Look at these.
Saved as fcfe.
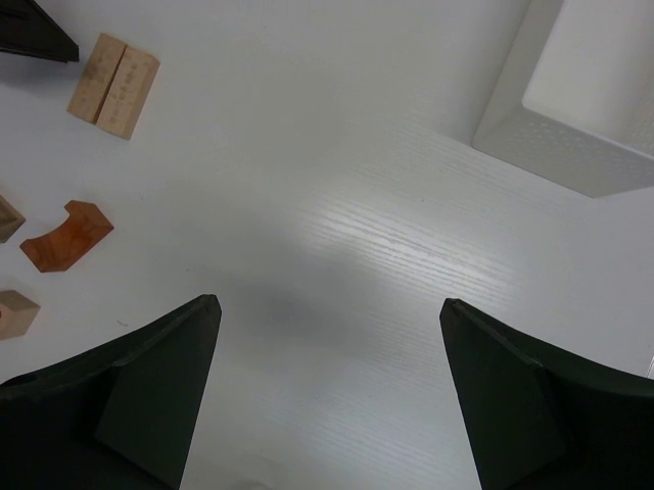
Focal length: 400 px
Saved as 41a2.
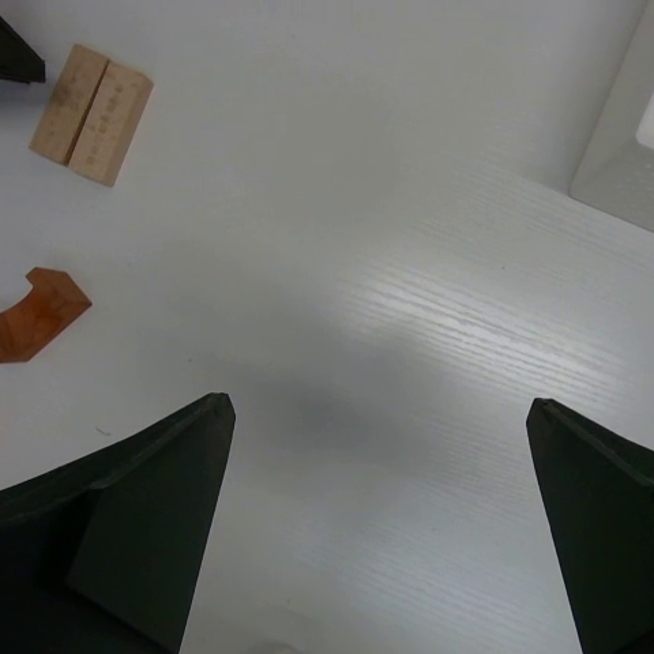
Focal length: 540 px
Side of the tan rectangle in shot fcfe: left.
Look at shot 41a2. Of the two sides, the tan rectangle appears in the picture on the left.
